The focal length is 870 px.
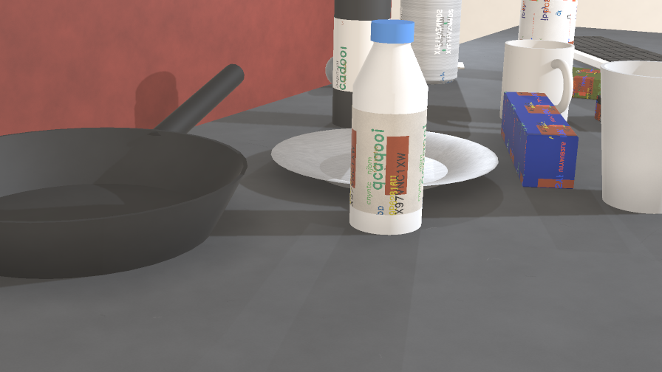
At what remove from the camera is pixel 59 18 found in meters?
1.19

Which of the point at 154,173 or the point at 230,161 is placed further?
the point at 154,173

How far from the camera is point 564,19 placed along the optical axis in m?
1.19

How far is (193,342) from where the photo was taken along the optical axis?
462 millimetres

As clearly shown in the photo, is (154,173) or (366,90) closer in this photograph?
(366,90)

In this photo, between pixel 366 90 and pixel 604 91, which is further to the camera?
pixel 604 91

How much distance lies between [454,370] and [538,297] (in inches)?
4.32

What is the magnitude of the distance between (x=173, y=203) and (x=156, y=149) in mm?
68

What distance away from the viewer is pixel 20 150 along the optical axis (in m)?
0.70

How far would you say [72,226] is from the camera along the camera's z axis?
1.669 ft

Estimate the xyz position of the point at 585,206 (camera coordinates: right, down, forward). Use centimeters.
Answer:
(20.2, 1.6, 69.5)

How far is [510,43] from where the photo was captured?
3.277 ft

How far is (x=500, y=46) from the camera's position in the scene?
1.57 meters

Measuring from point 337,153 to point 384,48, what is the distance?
231mm

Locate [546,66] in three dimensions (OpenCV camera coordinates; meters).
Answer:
(0.233, -0.130, 0.947)

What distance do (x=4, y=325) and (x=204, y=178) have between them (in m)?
0.23

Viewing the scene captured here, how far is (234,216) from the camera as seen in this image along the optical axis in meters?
0.66
